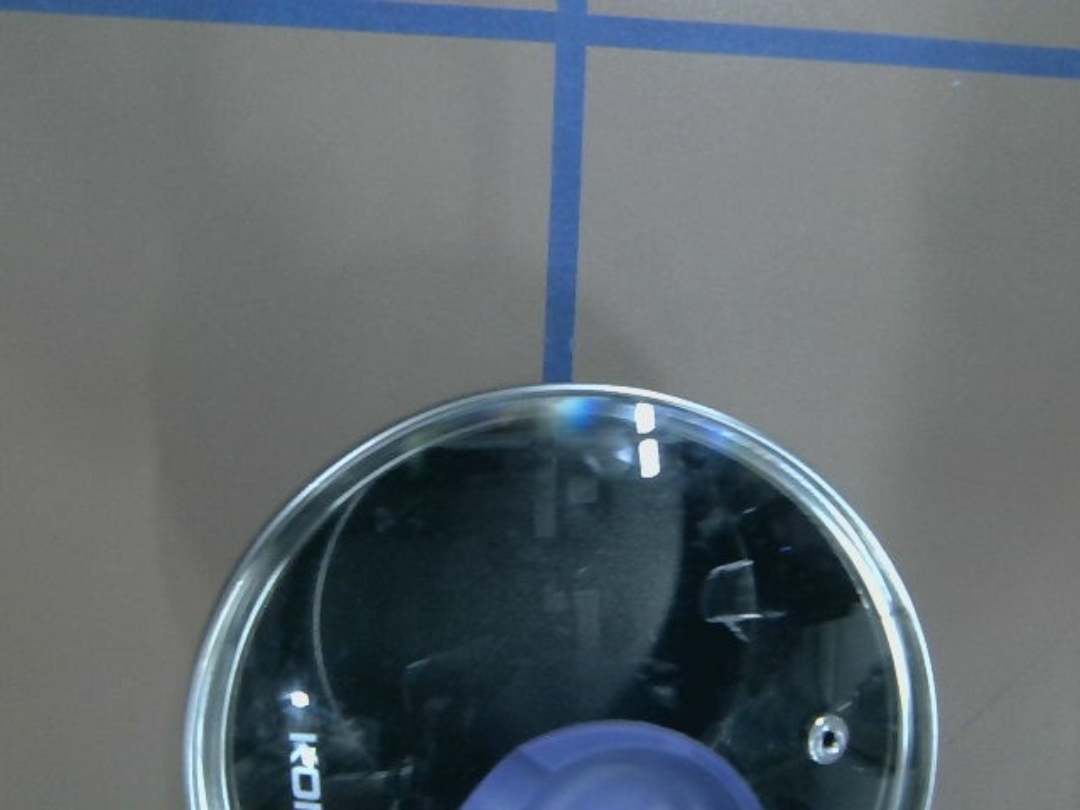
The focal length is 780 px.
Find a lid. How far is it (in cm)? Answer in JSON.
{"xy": [530, 564], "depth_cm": 24.1}
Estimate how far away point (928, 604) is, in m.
0.281
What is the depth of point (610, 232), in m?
0.261
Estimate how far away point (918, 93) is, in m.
0.265
